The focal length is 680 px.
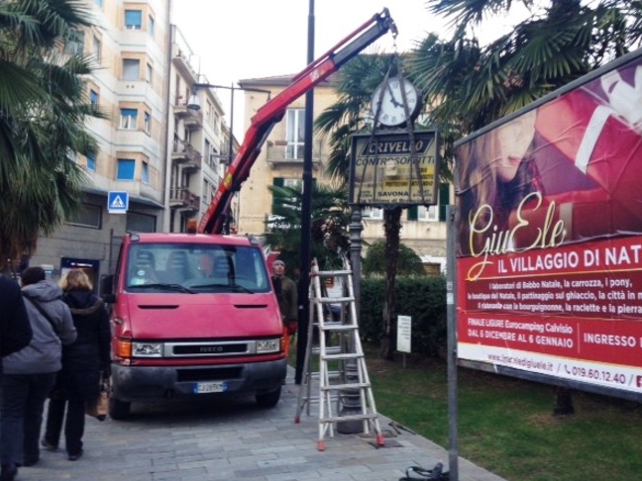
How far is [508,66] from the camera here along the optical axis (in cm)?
908

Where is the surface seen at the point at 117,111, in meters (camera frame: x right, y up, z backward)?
(-10.24, 6.50, -34.07)

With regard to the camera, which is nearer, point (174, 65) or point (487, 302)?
point (487, 302)

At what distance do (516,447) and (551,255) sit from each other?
3714 millimetres

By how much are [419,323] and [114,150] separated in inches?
963

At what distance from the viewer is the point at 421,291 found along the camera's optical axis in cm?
1371

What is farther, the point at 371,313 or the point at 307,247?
the point at 371,313

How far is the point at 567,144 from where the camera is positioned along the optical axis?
3.68 m

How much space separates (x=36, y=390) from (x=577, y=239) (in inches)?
192

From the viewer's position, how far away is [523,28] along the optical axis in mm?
9253

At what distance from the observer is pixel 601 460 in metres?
6.22

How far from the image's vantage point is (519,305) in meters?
4.09

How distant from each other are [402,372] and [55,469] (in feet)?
24.4

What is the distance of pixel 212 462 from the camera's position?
6436 mm

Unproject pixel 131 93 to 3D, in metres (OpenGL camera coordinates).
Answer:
(-9.62, 7.46, -34.35)

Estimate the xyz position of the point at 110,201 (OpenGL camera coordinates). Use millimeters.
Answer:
(-5546, 1031, -17862)

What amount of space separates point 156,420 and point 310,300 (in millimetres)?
2580

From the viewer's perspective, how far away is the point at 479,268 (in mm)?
4492

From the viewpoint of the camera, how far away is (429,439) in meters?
7.41

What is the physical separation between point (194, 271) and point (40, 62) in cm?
542

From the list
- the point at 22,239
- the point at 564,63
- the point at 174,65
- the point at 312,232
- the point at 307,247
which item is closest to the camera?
the point at 564,63

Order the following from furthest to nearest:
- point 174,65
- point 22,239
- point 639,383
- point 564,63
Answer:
point 174,65 > point 22,239 > point 564,63 > point 639,383

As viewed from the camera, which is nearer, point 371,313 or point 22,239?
point 22,239
